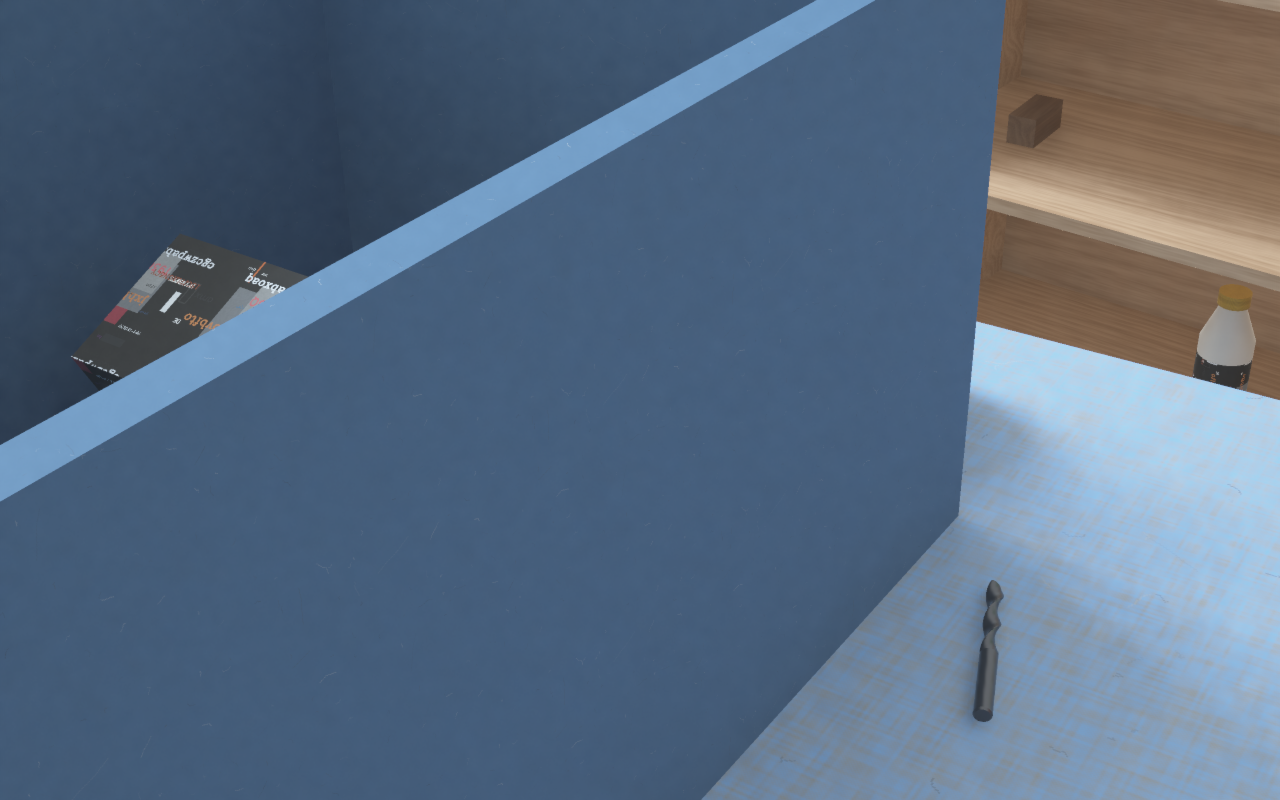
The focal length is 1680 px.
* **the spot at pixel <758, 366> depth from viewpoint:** 452 mm
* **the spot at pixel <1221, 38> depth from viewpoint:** 1696 mm
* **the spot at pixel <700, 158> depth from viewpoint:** 396 mm
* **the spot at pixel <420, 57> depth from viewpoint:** 661 mm
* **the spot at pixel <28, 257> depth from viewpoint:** 595 mm
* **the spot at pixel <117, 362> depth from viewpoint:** 558 mm
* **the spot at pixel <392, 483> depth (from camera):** 333 mm
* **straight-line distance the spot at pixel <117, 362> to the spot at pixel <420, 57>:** 182 mm
